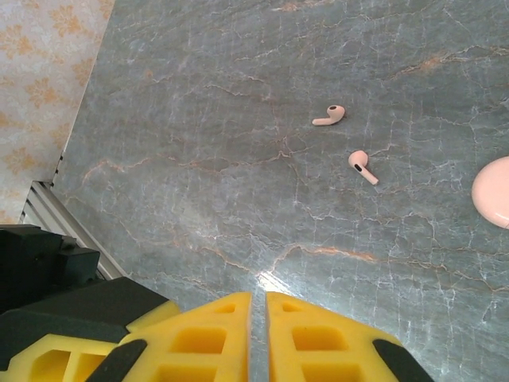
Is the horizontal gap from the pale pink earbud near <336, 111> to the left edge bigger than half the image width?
Yes.
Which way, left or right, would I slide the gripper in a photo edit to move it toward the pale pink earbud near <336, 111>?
Right.
